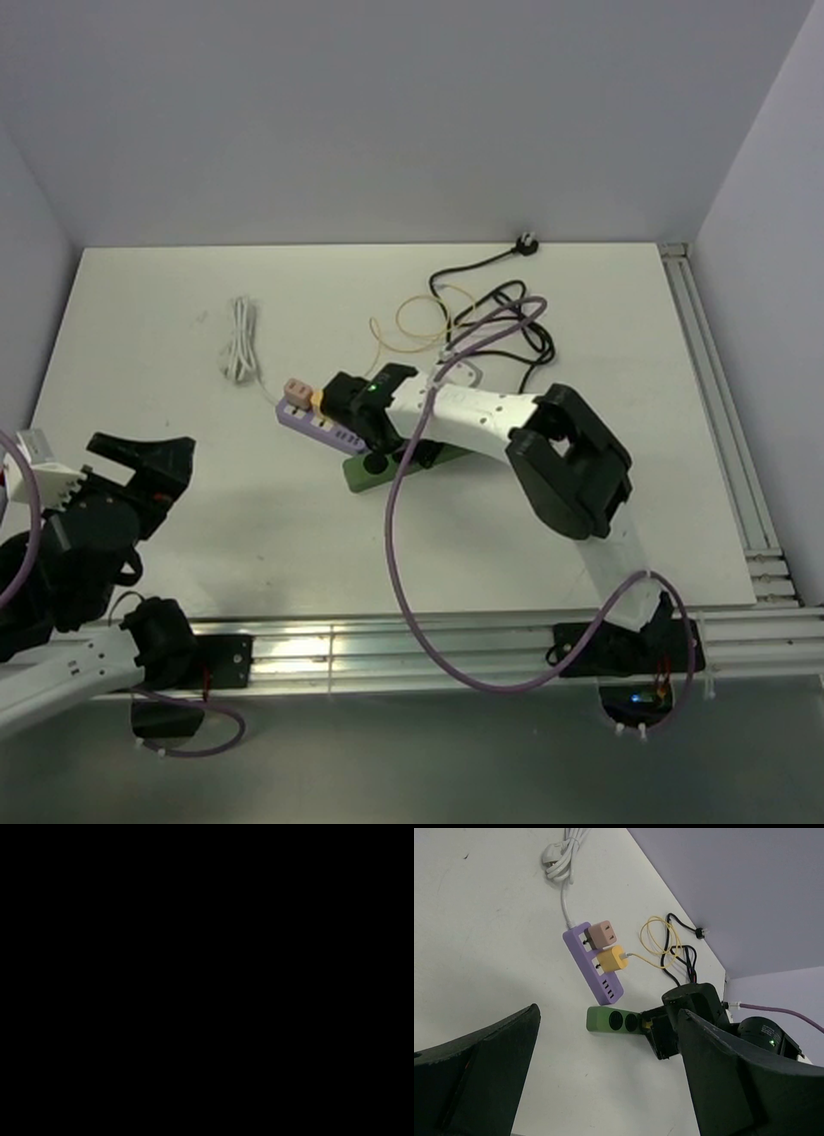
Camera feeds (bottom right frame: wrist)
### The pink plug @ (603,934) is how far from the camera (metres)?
0.423 metres

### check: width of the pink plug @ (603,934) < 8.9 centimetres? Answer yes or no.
Yes

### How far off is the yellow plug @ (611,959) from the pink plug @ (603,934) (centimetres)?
4.9 centimetres

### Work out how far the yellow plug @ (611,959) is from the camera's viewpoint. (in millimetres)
447 millimetres

